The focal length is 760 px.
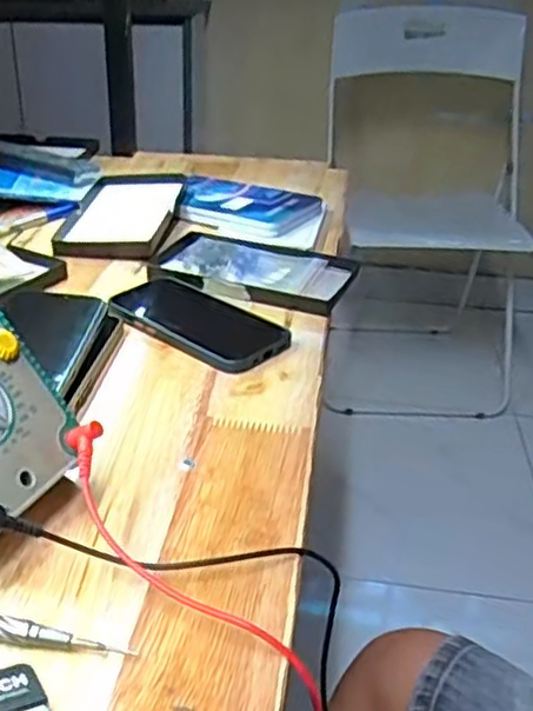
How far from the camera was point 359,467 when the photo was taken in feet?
5.41

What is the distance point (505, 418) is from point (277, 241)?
1212 mm

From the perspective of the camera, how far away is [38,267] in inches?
27.45

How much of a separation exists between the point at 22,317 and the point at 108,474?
17.7 centimetres

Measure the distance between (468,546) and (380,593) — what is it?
0.832ft

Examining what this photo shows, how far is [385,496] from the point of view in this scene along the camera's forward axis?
5.186 ft

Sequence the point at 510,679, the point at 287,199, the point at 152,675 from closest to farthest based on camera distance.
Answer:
the point at 152,675 → the point at 510,679 → the point at 287,199

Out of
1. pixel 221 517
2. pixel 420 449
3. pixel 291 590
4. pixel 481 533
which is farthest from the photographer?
pixel 420 449

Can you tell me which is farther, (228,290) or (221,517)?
(228,290)

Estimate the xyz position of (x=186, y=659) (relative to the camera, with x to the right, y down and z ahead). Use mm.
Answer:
(-37, 139, 339)

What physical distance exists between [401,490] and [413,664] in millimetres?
1064

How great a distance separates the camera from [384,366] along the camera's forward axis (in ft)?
6.73

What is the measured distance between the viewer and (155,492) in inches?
17.30

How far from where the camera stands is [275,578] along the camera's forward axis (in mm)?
384

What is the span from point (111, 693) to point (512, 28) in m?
1.84

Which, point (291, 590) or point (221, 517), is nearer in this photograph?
point (291, 590)

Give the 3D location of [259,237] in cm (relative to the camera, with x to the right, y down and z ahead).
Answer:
(-0.9, -12.1, 80.3)

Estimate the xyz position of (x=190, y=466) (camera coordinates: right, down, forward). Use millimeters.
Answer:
(-47, 69, 463)

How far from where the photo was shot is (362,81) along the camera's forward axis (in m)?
1.98

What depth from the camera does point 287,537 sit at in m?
0.42

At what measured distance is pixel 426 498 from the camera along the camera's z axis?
1583 mm

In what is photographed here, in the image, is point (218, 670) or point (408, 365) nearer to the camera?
point (218, 670)

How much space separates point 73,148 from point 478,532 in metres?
1.03
